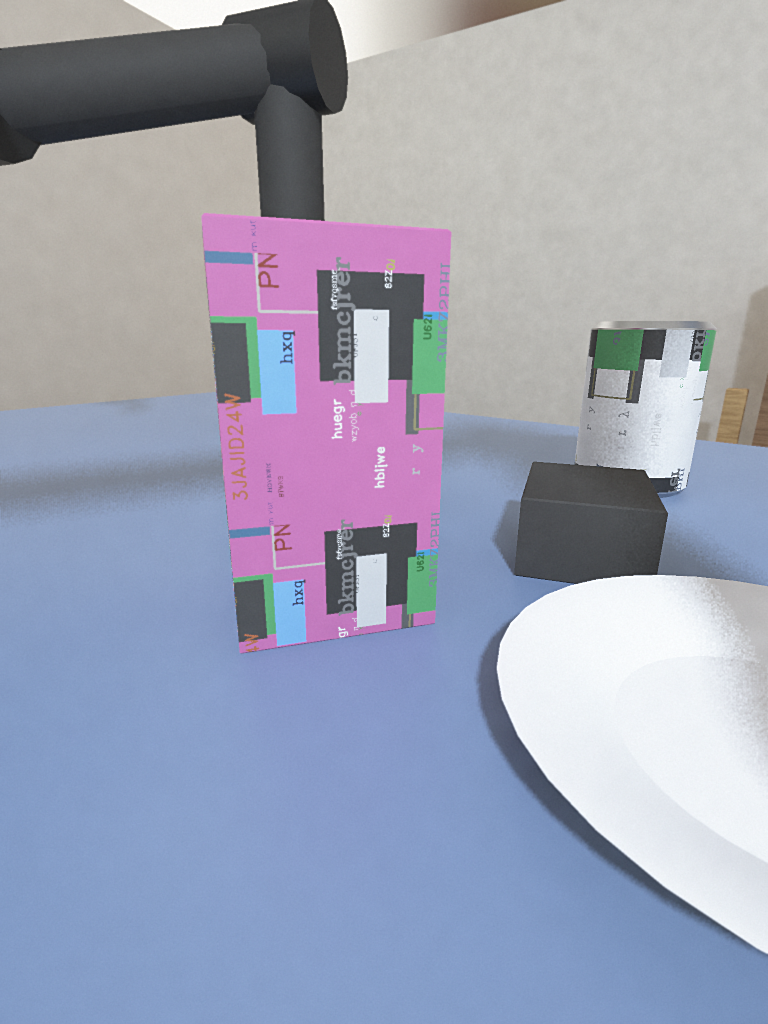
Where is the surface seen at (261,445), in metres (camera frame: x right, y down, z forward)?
(-0.036, -0.020, 0.161)

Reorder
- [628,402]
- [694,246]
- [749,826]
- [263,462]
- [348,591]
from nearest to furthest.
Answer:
[749,826] < [263,462] < [348,591] < [628,402] < [694,246]

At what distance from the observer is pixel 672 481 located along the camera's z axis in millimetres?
350

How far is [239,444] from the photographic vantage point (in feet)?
0.52

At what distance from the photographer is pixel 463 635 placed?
0.19m

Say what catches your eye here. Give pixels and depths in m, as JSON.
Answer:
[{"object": "box", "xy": [588, 523], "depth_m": 0.223}]

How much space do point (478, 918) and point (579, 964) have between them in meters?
0.02

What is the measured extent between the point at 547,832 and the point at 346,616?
9.2 centimetres

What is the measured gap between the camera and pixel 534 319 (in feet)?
11.52

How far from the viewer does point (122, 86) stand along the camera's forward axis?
441 millimetres

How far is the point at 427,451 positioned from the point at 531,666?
7.3 cm

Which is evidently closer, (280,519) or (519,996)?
(519,996)

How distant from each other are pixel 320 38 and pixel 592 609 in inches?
21.32

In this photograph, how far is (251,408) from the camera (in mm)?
157

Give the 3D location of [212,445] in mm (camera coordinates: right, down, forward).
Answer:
(-162, -63, 510)

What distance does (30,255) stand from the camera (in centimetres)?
283.0

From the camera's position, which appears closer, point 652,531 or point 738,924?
point 738,924

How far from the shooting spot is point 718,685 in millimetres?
160
